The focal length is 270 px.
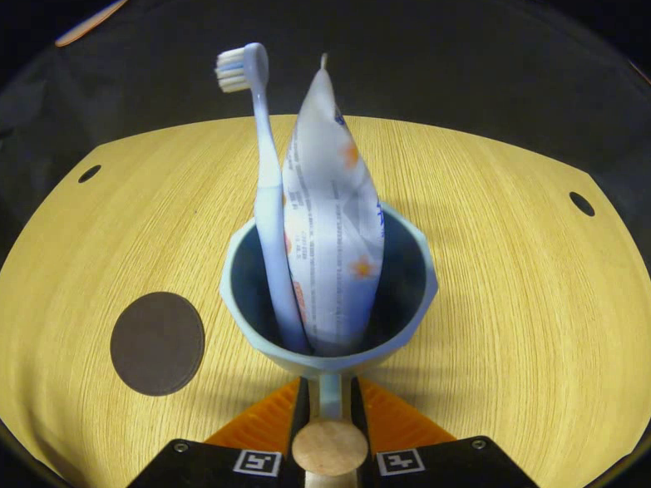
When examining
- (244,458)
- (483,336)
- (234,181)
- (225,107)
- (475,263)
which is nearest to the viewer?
(244,458)

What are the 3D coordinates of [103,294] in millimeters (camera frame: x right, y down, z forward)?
(-225, 51, 197)

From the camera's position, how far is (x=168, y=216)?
261 millimetres

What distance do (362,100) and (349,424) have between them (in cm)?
46.6

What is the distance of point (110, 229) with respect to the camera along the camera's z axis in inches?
10.10

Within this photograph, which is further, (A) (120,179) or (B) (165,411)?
(A) (120,179)

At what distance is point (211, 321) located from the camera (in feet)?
0.603

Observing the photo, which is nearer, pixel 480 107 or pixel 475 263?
pixel 475 263

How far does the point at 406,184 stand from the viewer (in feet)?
0.945

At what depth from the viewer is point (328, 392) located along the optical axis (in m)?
0.095

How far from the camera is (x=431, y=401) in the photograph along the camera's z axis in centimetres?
14.2

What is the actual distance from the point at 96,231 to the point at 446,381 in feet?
1.382

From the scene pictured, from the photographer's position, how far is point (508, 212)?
0.263 meters

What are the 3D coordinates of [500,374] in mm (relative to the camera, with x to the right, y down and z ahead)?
(134, 108, 148)

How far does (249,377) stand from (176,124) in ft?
1.801

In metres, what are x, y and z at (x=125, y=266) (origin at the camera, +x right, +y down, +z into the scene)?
(-0.205, 0.020, 0.219)

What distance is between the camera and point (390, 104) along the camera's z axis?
15.01 inches

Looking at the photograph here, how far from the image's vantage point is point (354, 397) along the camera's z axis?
108 mm

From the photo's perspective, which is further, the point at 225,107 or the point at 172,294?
the point at 225,107

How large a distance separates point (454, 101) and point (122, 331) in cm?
54.6

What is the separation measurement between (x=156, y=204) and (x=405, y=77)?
0.400 m

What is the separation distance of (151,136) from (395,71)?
46.5 centimetres

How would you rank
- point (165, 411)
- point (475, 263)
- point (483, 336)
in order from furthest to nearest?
point (475, 263)
point (483, 336)
point (165, 411)
